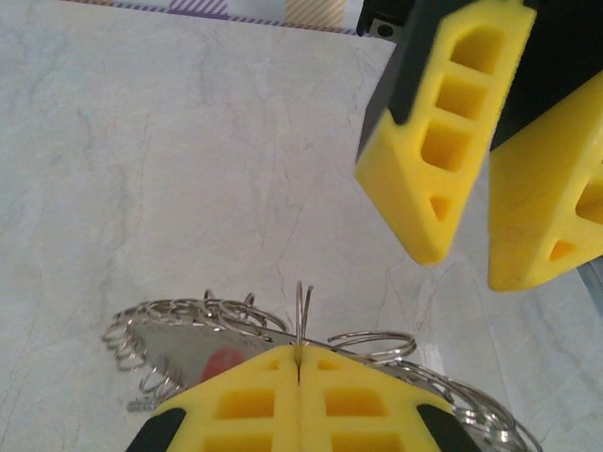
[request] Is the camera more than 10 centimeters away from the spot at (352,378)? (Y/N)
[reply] N.
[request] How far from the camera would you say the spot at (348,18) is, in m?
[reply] About 0.562 meters.
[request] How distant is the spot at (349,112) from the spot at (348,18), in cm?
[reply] About 24.5 centimeters.
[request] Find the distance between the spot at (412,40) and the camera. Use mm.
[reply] About 84 millimeters.
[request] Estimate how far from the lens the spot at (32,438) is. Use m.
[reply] About 0.196 meters.
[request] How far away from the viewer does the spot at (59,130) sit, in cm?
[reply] About 34.7 centimeters.
